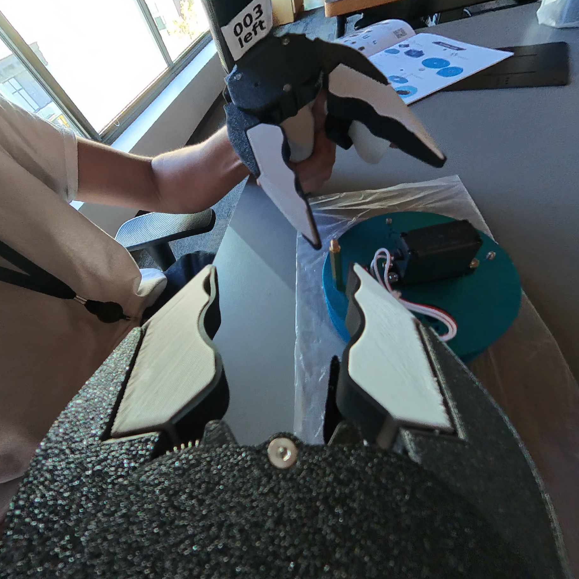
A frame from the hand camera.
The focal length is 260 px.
The chair at 166,226 is at a depth of 533 mm.
The estimated depth of the printed sheet at 426,61 from the camera is 433 mm.
The estimated distance from the servo at 442,249 to the chair at 166,226 is 532 mm.
Looking through the camera, the point at 286,46 is about 189 mm away.
The straight-line distance between the point at 524,296 and the point at 332,68 is 217 mm.
Comparing the point at 524,296 with the servo at 442,249, the nearer to the camera is the servo at 442,249.
